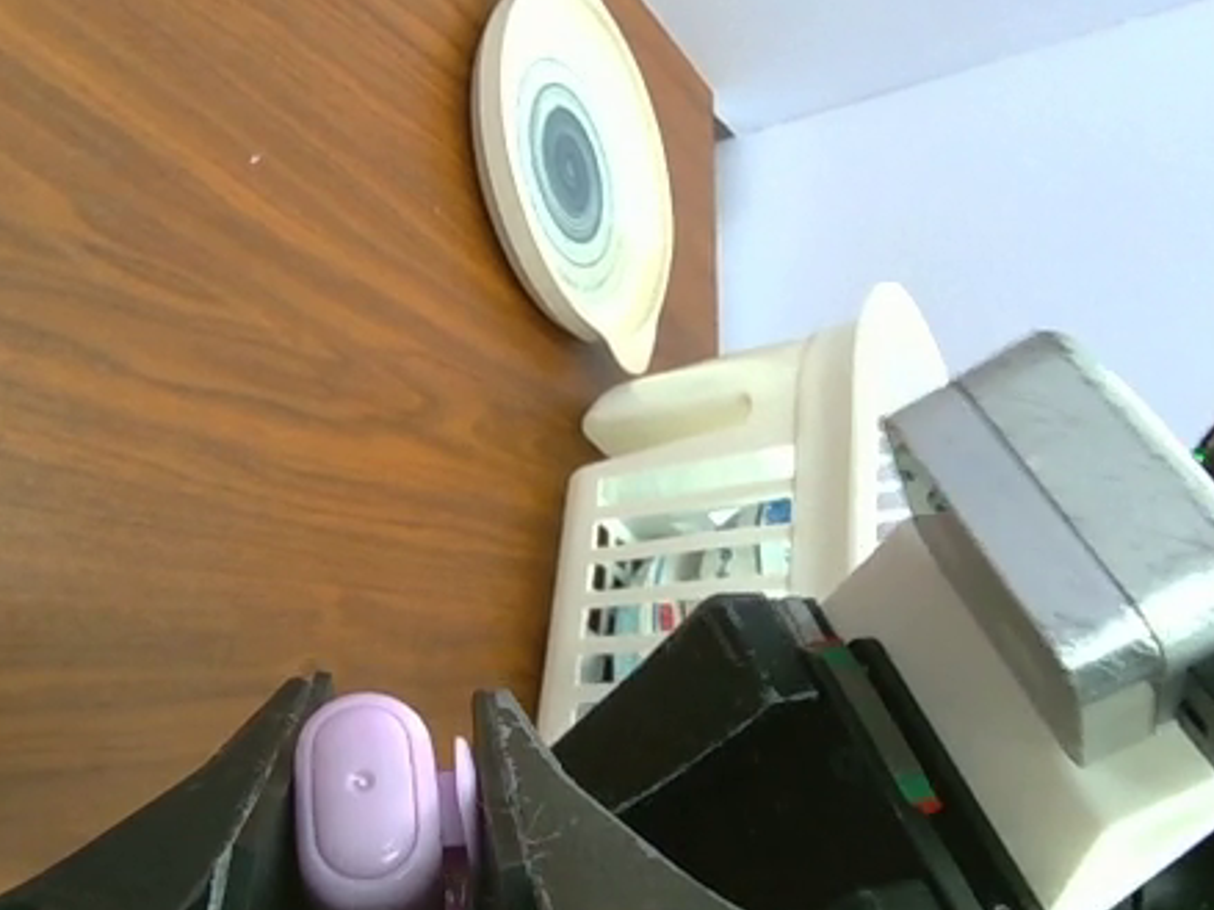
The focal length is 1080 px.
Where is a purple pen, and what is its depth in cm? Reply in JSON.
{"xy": [366, 762], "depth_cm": 10.8}
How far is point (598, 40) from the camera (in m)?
0.585
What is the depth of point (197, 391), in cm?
35.6
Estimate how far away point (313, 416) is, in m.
0.402
